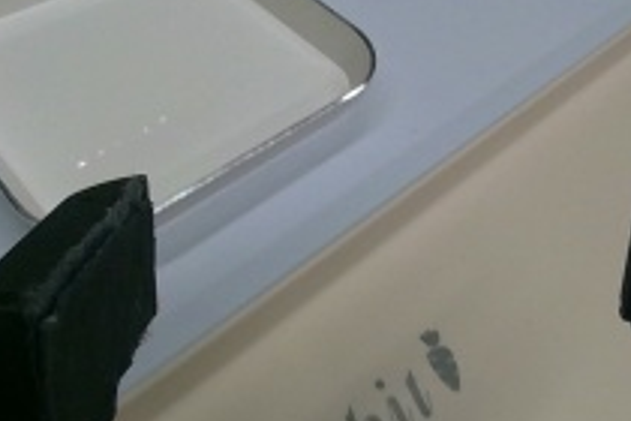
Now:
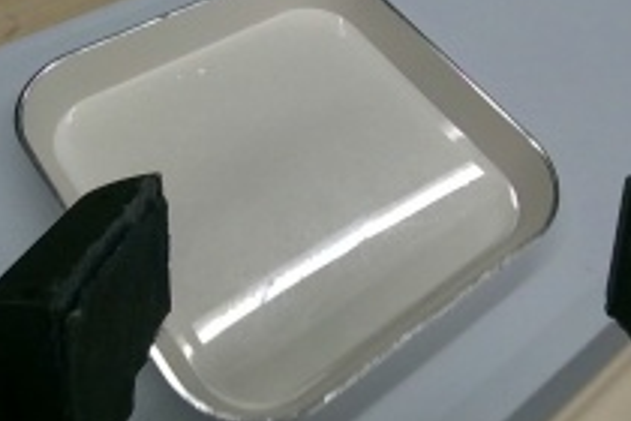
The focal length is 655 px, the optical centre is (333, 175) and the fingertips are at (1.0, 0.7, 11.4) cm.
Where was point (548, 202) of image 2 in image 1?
[366, 67]
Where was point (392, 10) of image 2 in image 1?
out of view
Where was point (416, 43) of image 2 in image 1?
out of view
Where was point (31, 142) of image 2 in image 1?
out of view
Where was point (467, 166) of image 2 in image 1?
[303, 59]
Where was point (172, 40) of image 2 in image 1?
out of view
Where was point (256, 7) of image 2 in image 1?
out of view
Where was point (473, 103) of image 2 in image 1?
[306, 8]
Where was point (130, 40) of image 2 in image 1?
out of view
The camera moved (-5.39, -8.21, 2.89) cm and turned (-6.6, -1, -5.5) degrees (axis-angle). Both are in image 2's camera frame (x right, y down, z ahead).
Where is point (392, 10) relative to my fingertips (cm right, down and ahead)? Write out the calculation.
Match in image 1: out of view, so can't triangulate
Depth by eye ≈ 27.5 cm
Right of the camera = (x - centre x) × depth / focal length = (392 - 333) × 27.5 / 655 = 2.5 cm
Down from the camera = (y - centre y) × depth / focal length = (10 - 175) × 27.5 / 655 = -6.9 cm
Offset = (right, down, depth) - fingertips = (2.5, -6.9, 27.5) - (1.0, 0.7, 11.4) = (1.5, -7.6, 16.1) cm
Between the fingers? no
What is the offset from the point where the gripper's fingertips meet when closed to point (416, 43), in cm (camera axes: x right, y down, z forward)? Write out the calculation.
Match in image 1: out of view, so can't triangulate
Depth by eye ≈ 27.2 cm
Right of the camera = (x - centre x) × depth / focal length = (416 - 333) × 27.2 / 655 = 3.4 cm
Down from the camera = (y - centre y) × depth / focal length = (43 - 175) × 27.2 / 655 = -5.5 cm
Offset = (right, down, depth) - fingertips = (3.4, -5.5, 27.2) - (1.0, 0.7, 11.4) = (2.4, -6.2, 15.8) cm
Between the fingers? no
